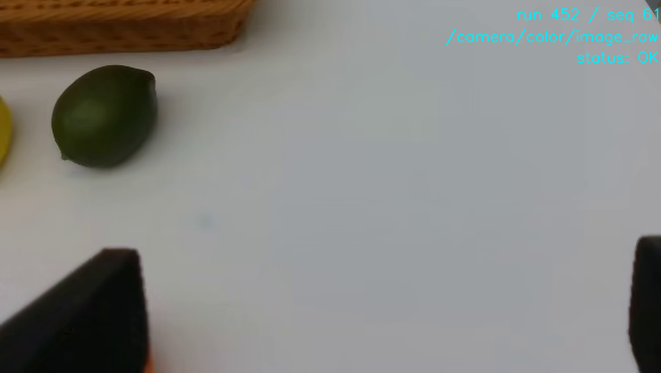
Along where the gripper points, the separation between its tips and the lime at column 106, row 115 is 30.9 cm.
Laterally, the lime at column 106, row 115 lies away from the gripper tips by 16.9 cm to the left.
